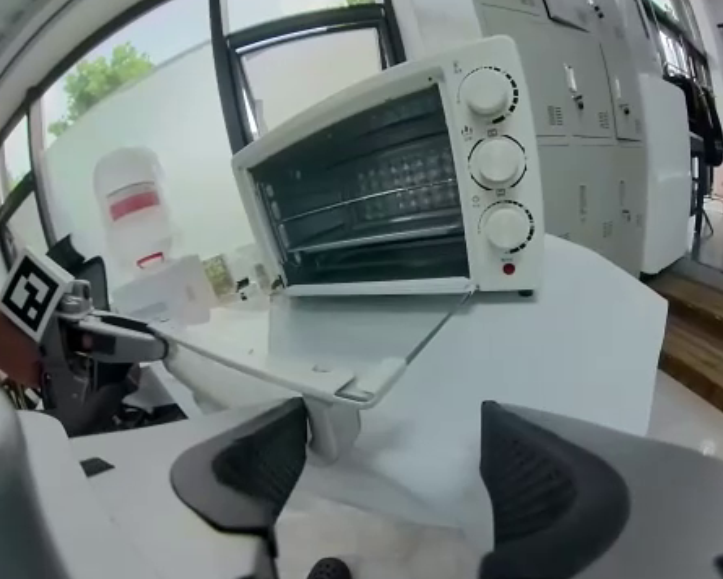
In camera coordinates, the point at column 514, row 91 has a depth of 15 centimetres.
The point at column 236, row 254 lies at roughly 139 centimetres from the camera.
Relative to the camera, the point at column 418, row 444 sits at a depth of 14 centimetres.
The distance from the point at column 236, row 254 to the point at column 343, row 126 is 132 centimetres.
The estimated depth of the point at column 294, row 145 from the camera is 32 centimetres.
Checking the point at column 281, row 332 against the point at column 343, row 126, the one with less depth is the point at column 343, row 126.
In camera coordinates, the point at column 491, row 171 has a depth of 18 centimetres.
